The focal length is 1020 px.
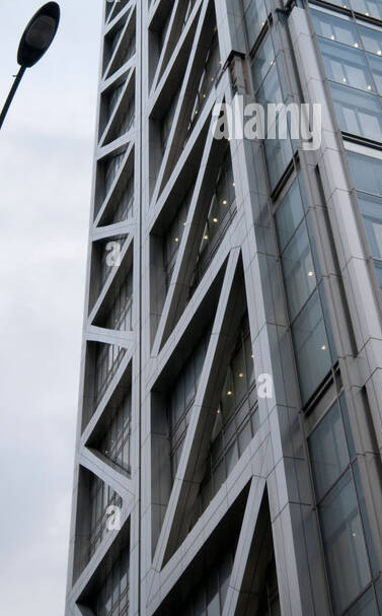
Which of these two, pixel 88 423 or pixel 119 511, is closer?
pixel 119 511

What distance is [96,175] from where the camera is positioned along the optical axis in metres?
56.7

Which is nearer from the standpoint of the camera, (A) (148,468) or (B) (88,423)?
(A) (148,468)

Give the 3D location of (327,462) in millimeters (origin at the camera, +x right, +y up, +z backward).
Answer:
(3048, -3387, -23215)

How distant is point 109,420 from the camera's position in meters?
44.2

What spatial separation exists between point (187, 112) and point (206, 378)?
14712 mm

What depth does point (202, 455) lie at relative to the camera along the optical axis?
102ft

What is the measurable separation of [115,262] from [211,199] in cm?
1379

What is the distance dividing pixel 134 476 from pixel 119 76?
27.5 meters

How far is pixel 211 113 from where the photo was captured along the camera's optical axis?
36689 mm

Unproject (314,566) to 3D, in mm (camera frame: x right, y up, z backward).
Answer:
(2617, -5371, -22266)

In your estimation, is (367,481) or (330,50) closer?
(367,481)

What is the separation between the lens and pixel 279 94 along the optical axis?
31.1 m

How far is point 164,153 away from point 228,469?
18.8 meters

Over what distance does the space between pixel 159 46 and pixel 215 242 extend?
21.5 meters

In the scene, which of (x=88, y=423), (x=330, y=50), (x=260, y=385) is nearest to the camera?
(x=260, y=385)

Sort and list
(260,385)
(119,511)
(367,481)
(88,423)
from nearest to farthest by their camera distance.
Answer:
(367,481), (260,385), (119,511), (88,423)

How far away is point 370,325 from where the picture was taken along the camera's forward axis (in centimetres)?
2327

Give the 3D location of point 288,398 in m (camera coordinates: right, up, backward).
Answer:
(2.35, -2.15, -25.06)

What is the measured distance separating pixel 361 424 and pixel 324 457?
1.55 meters

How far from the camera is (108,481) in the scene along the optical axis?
129ft

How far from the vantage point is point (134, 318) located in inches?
1668

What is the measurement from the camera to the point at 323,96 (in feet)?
96.0
